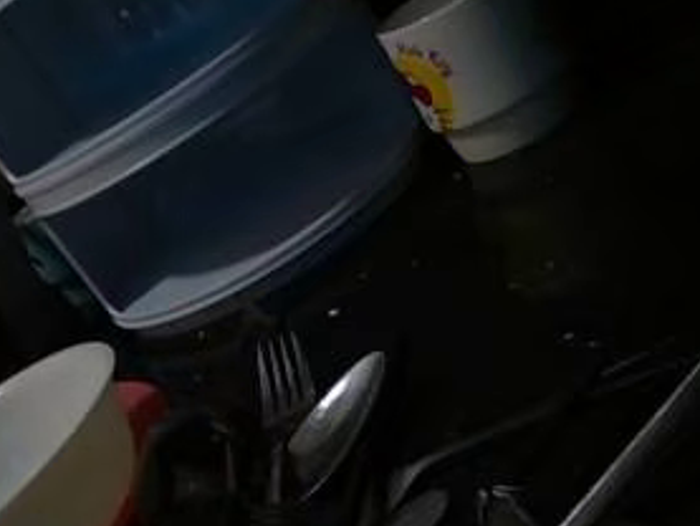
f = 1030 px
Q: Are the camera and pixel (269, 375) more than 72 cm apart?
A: no
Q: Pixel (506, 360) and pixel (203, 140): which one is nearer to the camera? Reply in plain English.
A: Looking at pixel (506, 360) and pixel (203, 140), the camera sits closer to pixel (506, 360).
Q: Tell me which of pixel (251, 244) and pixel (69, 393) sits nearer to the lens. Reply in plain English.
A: Looking at pixel (251, 244) and pixel (69, 393), what sits nearer the lens is pixel (69, 393).
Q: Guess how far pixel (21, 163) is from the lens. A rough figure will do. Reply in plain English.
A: Judging by eye, pixel (21, 163) is 58 cm from the camera.
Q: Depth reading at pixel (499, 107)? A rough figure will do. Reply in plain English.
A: The camera is separated from pixel (499, 107) by 51 cm.
